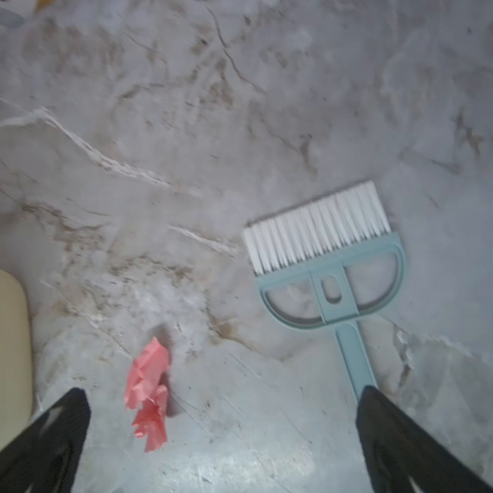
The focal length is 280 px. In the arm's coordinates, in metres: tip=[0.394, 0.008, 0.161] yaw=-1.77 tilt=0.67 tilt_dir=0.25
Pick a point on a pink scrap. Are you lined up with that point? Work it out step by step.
Pink scrap: at (148, 397)
Where the gripper would land if lowered vertically: (274, 333)
Offset right in the picture ≈ -0.106 m
Offset up in the picture ≈ -0.052 m
Picture right, in the arm's axes = (cos(yaw), sin(yaw)) = (cos(-1.77), sin(-1.77)) = (-0.198, -0.980)
Picture up, in the arm's axes = (-sin(yaw), cos(yaw)) = (0.980, -0.198)
Move = offset right × picture right + offset up × picture up = -0.106 × (-0.198, -0.980) + (-0.052) × (0.980, -0.198) = (-0.030, 0.114) m
New position = tip + move = (0.394, 0.008) + (-0.030, 0.114) = (0.364, 0.122) m
Length of the move = √((-0.030)² + 0.114²) = 0.118 m
Lined up (within 0.02 m)? 0.118 ≥ 0.02, so no
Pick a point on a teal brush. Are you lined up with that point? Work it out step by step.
Teal brush: at (330, 256)
Where the gripper would land if lowered vertically: (274, 333)
Offset right in the picture ≈ 0.045 m
Offset up in the picture ≈ 0.057 m
Picture right, in the arm's axes = (cos(yaw), sin(yaw)) = (cos(-1.77), sin(-1.77)) = (-0.198, -0.980)
Picture up, in the arm's axes = (-sin(yaw), cos(yaw)) = (0.980, -0.198)
Move = offset right × picture right + offset up × picture up = 0.045 × (-0.198, -0.980) + 0.057 × (0.980, -0.198) = (0.047, -0.055) m
New position = tip + move = (0.394, 0.008) + (0.047, -0.055) = (0.441, -0.047) m
Length of the move = √(0.047² + (-0.055)²) = 0.072 m
Lined up (within 0.02 m)? 0.072 ≥ 0.02, so no
